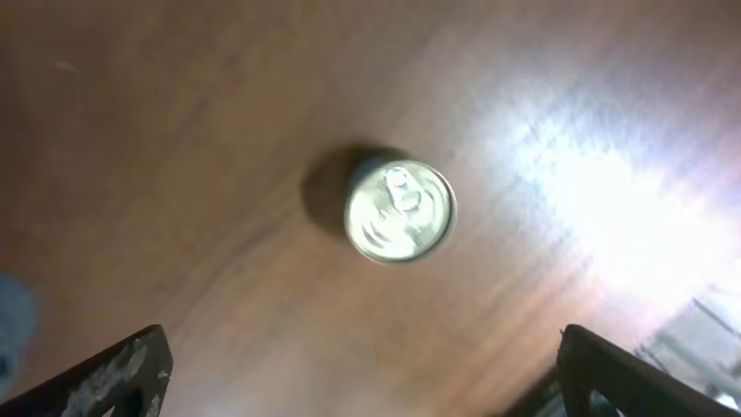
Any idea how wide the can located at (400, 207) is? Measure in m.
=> 0.077 m
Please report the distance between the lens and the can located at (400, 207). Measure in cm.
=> 25.4 cm
